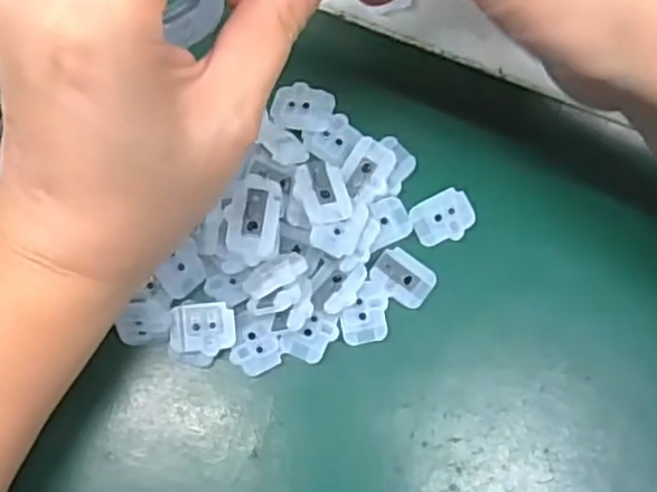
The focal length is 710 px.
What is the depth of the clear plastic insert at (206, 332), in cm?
23.6
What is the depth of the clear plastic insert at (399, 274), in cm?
24.8
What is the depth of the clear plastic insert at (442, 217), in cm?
25.3
